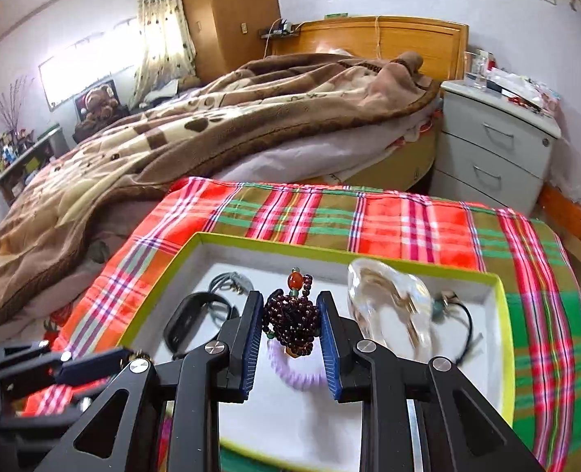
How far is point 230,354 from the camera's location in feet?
0.250

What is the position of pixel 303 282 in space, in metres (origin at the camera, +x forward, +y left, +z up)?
(0.119, -0.006, -0.022)

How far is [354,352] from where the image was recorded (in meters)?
0.077

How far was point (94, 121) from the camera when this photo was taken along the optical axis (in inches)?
55.15

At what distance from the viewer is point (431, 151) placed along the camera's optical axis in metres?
0.717

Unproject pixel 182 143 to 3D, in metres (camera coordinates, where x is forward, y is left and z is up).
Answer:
(0.458, 0.221, 0.189)

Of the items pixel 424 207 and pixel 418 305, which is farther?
pixel 424 207

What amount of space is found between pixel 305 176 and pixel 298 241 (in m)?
0.297

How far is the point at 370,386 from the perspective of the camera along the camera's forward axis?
6.2cm

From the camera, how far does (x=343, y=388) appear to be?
65 millimetres

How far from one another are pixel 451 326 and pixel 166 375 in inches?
7.72

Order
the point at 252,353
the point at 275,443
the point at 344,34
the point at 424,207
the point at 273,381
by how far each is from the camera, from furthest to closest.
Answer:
the point at 344,34 → the point at 424,207 → the point at 273,381 → the point at 275,443 → the point at 252,353

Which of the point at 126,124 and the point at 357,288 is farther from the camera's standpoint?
the point at 126,124

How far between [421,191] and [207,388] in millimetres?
945

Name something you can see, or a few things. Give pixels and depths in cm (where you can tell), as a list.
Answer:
- lilac coil bracelet (289, 369)
- teal bead (437, 309): 16.7 cm
- black band (184, 321)
- dark garnet bead bracelet (289, 317)

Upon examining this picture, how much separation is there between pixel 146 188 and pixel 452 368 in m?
0.479

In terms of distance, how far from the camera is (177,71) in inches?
73.67

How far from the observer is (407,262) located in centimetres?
17.8
